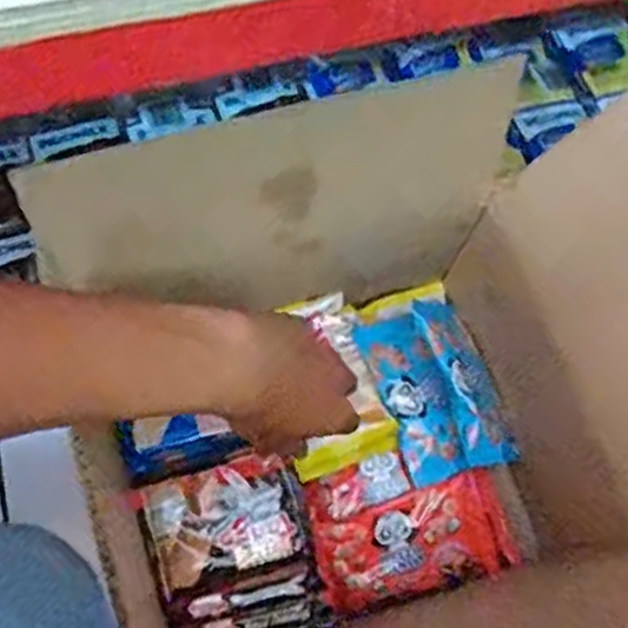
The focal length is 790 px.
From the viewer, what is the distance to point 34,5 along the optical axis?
293 millimetres

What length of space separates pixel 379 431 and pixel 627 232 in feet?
0.881

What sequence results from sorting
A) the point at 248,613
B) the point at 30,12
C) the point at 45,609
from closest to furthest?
1. the point at 30,12
2. the point at 45,609
3. the point at 248,613

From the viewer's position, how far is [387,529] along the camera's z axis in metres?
0.666

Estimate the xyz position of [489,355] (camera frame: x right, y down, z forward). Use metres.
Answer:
(0.165, 0.039, 0.745)

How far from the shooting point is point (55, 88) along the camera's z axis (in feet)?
1.139

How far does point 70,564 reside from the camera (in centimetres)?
35.3

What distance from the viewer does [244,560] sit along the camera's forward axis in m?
0.636

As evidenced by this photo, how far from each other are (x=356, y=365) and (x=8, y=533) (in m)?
0.394

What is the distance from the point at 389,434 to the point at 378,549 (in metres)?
0.097

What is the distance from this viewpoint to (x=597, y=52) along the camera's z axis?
2.374 feet

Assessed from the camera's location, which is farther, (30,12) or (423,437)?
(423,437)

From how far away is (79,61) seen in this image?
0.339 m

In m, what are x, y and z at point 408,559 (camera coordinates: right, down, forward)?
(0.079, 0.205, 0.663)

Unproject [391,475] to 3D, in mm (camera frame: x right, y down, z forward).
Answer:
(67, 140, 684)

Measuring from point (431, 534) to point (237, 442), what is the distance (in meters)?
0.180

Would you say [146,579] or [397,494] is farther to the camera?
[397,494]

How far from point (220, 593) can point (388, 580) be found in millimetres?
142

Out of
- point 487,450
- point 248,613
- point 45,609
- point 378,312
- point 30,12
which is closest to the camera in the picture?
point 30,12

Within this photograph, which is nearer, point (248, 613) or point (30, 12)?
point (30, 12)

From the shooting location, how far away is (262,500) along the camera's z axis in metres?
0.650

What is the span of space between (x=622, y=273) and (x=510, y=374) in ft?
0.722

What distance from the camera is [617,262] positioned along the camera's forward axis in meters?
0.540
